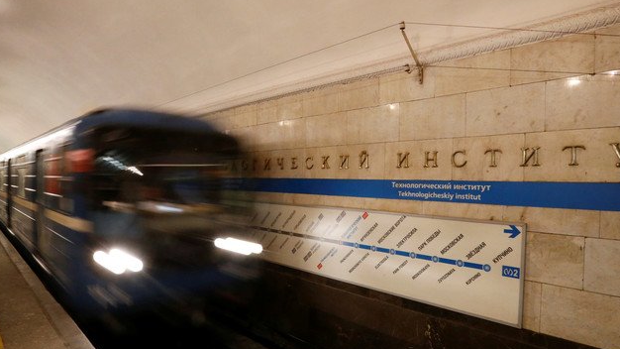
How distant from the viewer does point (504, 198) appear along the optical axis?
3748 millimetres

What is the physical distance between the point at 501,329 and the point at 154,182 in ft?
12.9

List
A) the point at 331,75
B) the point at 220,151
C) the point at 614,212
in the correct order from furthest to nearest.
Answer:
the point at 331,75
the point at 220,151
the point at 614,212

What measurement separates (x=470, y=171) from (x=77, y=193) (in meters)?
4.40

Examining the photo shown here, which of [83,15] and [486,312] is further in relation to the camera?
[83,15]

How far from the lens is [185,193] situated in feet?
13.3

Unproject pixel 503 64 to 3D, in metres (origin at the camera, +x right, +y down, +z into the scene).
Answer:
(2.01, -1.14, 3.83)

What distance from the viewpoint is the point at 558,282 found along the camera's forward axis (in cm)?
341

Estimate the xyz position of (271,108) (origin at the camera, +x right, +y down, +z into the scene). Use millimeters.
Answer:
(-701, -1188, 6387)

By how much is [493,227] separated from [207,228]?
316 cm

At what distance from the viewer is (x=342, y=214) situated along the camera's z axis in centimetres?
519

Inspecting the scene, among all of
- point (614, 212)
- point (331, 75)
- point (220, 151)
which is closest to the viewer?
point (614, 212)

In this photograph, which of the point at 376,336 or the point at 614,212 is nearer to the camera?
the point at 614,212

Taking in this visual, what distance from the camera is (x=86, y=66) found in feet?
26.5

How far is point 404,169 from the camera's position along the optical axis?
4533mm

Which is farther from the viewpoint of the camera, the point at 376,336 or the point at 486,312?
the point at 376,336

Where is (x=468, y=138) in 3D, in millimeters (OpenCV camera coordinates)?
(1738, -396, 4013)

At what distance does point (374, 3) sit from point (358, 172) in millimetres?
2147

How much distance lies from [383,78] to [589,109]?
2237mm

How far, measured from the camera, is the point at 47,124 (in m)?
14.2

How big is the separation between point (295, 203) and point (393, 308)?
225 cm

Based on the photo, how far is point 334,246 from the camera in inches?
207

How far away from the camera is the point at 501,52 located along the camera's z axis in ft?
12.6
